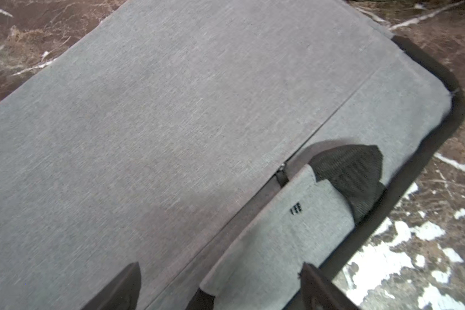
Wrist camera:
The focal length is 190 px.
- What horizontal-and-vertical displacement aligns the gripper with the grey fabric bag at [120, 165]?
1. right: 8.0 cm, down: 2.0 cm
2. right: 8.0 cm, up: 2.0 cm
3. left: 8.0 cm, down: 2.0 cm
4. left: 8.0 cm, up: 2.0 cm
- 4
- If the end effector travels 10 cm straight along where it's pointed, does it stop short of the grey fabric bag at [120, 165]?
1. No
2. Yes
- 1
- Using the camera on my hand, how far up or down is the grey cloth at [252, 281] from where I point?
1. down: 4.2 cm
2. up: 4.2 cm
- 1
- If we only count the gripper's forward direction, how far is the grey cloth at [252, 281] from the fingertips?
1. 4.5 cm
2. 2.3 cm
- 2
